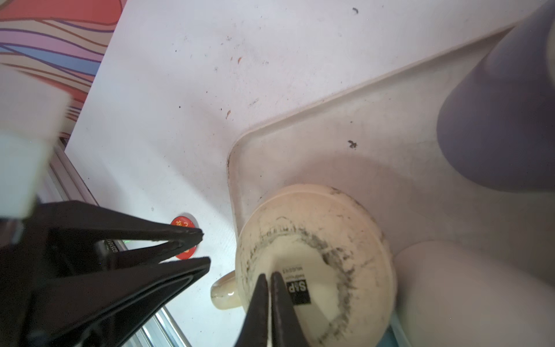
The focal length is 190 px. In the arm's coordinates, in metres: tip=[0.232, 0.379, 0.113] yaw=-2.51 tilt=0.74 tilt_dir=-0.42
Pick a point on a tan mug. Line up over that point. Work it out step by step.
Tan mug: pixel (309, 235)
Spot straight below the gripper: (306, 246)
Error right in the picture ~ 0.021 m
Error up in the picture ~ 0.020 m
Picture right, in the arm's axes = (cos(yaw), sin(yaw)) = (cos(-2.51), sin(-2.51)) = (-0.807, -0.590)
Picture up, in the arm's axes = (-sin(yaw), cos(yaw)) = (0.590, -0.807)
Move = error right * picture right + error up * picture up = 0.021 * (-0.807, -0.590) + 0.020 * (0.590, -0.807) = (-0.005, -0.029) m
Goal = tip + move = (0.232, 0.379) + (-0.005, -0.029) = (0.227, 0.350) m
Length of the move = sqrt((-0.005)**2 + (-0.029)**2) = 0.029 m
Lined up before moving (within 0.02 m)? 0.029 >= 0.02, so no
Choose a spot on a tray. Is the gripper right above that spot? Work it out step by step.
Tray: pixel (359, 143)
Spot straight below the gripper: (306, 246)
Error right in the picture ~ 0.050 m
Error up in the picture ~ 0.086 m
Picture right, in the arm's axes = (cos(yaw), sin(yaw)) = (cos(-2.51), sin(-2.51)) = (-0.807, -0.590)
Picture up, in the arm's axes = (-sin(yaw), cos(yaw)) = (0.590, -0.807)
Move = error right * picture right + error up * picture up = 0.050 * (-0.807, -0.590) + 0.086 * (0.590, -0.807) = (0.010, -0.099) m
Goal = tip + move = (0.232, 0.379) + (0.010, -0.099) = (0.242, 0.280) m
Length of the move = sqrt(0.010**2 + (-0.099)**2) = 0.100 m
Lined up (within 0.02 m)? 0.100 >= 0.02, so no
